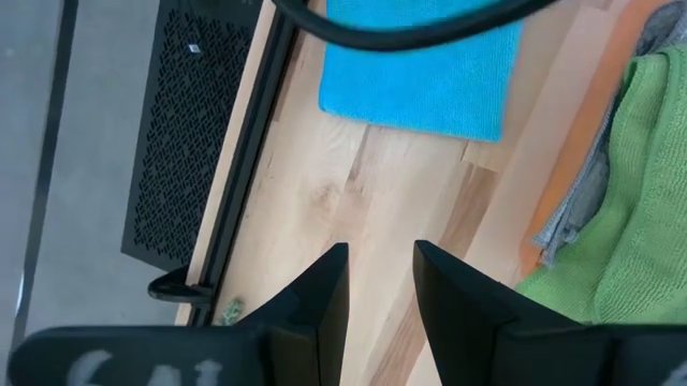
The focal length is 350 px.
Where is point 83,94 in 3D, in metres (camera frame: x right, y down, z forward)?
(-1.115, -0.430, 1.453)

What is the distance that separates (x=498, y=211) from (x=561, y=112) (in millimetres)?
99

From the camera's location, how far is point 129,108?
4.604ft

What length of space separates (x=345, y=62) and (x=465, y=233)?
19.4 centimetres

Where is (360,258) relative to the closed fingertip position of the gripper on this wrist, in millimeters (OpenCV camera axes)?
(3, 44, 243)

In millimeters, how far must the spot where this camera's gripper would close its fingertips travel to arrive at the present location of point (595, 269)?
205

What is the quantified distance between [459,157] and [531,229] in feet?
0.297

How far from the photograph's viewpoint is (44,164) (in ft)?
5.130

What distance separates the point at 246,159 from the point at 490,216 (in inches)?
9.60

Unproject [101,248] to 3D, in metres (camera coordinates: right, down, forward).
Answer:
(-1.102, 0.232, 1.546)

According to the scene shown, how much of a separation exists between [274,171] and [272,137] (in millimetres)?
34

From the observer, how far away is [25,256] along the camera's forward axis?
1.676 m

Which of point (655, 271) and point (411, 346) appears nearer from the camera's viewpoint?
point (655, 271)

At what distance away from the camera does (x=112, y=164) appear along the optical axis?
146.5 cm

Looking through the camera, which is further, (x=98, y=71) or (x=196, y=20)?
(x=98, y=71)

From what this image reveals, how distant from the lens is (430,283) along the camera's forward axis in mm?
86

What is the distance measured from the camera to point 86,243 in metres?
1.565

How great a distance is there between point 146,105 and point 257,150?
487mm

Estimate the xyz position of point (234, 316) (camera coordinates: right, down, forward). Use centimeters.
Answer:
(-12.7, 13.6, 39.2)

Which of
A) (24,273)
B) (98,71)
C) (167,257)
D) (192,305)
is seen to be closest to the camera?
(192,305)

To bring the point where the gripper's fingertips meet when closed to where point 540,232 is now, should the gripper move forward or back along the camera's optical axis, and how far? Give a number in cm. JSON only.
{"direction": "forward", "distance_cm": 13.3}

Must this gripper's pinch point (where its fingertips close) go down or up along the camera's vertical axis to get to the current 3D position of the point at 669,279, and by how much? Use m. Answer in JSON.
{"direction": "down", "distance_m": 0.031}

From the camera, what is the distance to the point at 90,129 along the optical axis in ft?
4.819

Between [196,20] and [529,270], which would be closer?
[529,270]

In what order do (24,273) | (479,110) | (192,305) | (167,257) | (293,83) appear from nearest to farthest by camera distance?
(479,110)
(293,83)
(192,305)
(167,257)
(24,273)

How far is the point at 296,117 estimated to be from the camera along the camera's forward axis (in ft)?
1.144

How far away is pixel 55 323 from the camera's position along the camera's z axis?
168.9 cm
